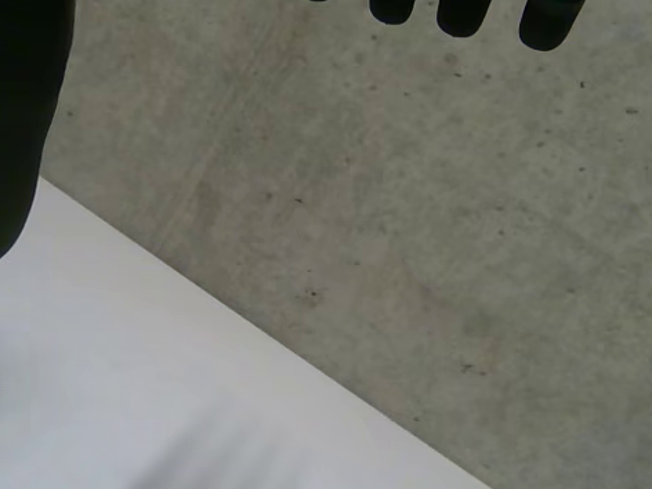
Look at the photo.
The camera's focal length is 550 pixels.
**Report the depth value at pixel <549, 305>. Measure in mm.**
Somewhere near 636 millimetres.

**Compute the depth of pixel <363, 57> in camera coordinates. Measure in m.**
Maybe 0.643 metres.

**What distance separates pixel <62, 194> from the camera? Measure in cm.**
About 73.5 centimetres from the camera.

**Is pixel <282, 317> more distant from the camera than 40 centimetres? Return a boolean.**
true

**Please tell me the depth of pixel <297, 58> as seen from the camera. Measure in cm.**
65.8 centimetres, roughly.

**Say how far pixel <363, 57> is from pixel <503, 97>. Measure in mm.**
167 millimetres or so.

